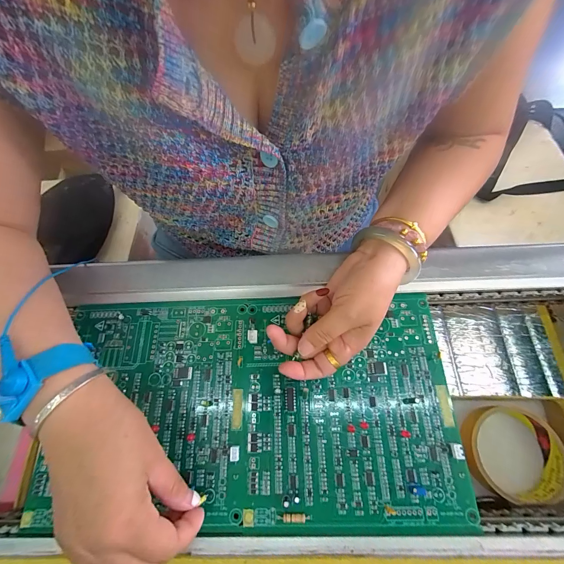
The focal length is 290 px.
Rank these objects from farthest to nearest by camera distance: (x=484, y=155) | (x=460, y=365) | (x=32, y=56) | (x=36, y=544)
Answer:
(x=460, y=365) > (x=484, y=155) > (x=36, y=544) > (x=32, y=56)

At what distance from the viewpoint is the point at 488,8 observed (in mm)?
176

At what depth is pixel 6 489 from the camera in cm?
31.6

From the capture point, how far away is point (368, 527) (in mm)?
219

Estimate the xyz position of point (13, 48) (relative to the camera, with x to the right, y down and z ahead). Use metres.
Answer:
(-0.150, -0.130, 0.160)

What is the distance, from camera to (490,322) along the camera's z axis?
378mm

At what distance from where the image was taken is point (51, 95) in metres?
0.181

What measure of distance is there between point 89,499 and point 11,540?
0.141m

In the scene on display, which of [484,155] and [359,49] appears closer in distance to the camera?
[359,49]

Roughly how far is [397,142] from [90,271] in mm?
332

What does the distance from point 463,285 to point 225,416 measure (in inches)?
10.22

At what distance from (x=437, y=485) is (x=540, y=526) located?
76 mm

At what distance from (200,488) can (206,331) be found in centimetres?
13.0

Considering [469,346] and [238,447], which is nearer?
[238,447]

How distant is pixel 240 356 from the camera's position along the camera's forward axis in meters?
0.276

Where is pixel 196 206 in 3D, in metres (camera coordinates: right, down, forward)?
(-0.080, -0.071, 0.270)

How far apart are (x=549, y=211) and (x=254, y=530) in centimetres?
73.4

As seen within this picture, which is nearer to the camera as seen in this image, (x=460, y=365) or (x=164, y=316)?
(x=164, y=316)

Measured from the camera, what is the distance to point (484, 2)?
0.174m

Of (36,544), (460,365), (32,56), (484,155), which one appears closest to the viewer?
(32,56)

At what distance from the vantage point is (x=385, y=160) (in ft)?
0.850

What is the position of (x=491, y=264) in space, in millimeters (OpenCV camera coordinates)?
(208, -17, 293)

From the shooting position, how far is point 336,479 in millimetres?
232
